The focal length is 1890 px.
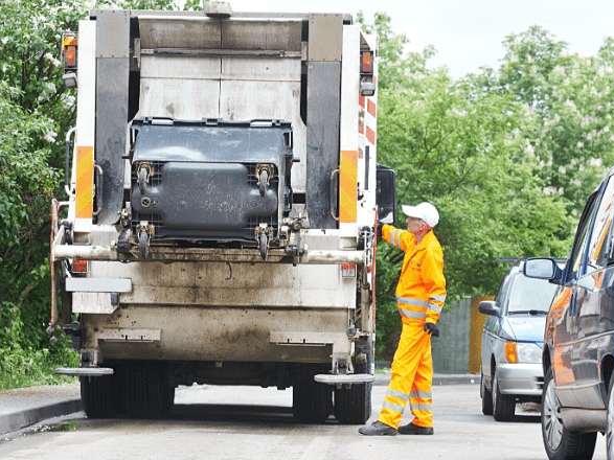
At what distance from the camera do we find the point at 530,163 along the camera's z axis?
45.7m

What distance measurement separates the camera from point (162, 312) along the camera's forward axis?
14727mm

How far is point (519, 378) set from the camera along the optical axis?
18.9 metres

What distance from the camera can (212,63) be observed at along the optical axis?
49.2 feet

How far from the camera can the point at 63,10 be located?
76.8ft

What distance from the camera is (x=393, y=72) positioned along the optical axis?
5300 cm

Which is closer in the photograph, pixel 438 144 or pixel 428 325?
pixel 428 325

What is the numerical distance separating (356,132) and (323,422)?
3.91 meters

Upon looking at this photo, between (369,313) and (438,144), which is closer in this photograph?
(369,313)

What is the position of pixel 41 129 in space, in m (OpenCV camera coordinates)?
(-2.95, -1.12, 20.99)

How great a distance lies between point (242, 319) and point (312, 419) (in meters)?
3.05

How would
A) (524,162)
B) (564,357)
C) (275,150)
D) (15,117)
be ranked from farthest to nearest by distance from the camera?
(524,162) → (15,117) → (275,150) → (564,357)

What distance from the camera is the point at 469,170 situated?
40.0 metres

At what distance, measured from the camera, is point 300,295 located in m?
14.4

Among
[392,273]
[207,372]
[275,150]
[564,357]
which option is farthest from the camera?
[392,273]

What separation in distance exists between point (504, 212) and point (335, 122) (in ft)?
88.0

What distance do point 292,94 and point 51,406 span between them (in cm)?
412

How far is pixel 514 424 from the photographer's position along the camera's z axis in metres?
18.8

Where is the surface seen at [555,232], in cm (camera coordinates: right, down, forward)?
(637, 7, 4826)

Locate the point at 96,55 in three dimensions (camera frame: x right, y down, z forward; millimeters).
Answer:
(-1610, -1333, 14477)

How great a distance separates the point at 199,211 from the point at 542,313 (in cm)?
802

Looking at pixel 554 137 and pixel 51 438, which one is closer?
pixel 51 438
